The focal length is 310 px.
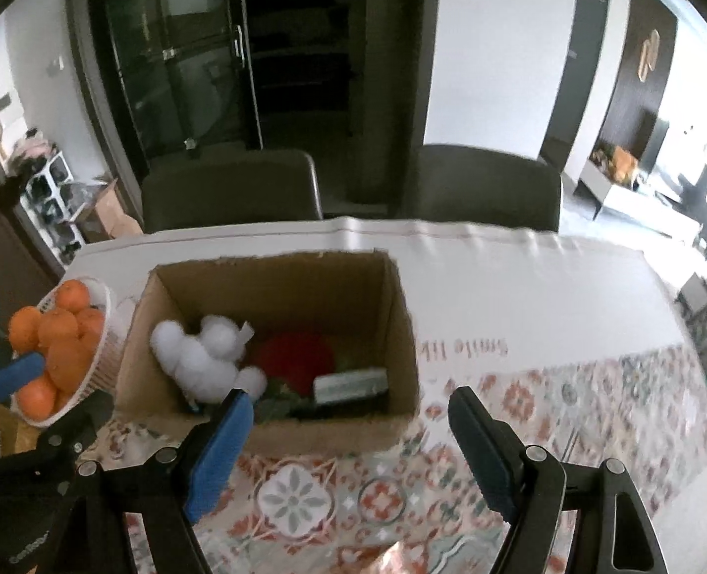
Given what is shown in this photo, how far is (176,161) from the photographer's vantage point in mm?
1313

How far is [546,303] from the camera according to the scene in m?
0.43

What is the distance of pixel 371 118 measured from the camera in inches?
52.19

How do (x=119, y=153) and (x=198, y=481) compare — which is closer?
(x=198, y=481)

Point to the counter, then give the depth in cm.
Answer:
[494, 287], 44.5 cm

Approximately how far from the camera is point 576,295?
0.44 m

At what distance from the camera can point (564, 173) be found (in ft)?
7.40

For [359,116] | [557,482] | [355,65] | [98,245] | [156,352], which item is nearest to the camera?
[557,482]

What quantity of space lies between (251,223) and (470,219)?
42.1 cm

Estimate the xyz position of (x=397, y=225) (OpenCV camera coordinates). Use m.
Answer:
(0.077, -0.109, 0.528)

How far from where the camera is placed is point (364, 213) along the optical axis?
1.71m

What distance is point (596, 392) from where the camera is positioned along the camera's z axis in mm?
324

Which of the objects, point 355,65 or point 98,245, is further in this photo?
point 355,65

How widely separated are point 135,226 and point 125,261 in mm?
1272

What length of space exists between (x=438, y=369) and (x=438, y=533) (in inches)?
7.82

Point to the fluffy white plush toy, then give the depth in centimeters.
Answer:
(209, 358), 26.5 centimeters

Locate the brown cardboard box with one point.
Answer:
(395,316)

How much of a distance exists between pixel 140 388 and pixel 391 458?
0.856 ft

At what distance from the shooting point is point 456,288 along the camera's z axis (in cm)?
44.1

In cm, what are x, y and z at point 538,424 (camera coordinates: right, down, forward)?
(23.6, 16.8, 30.4)
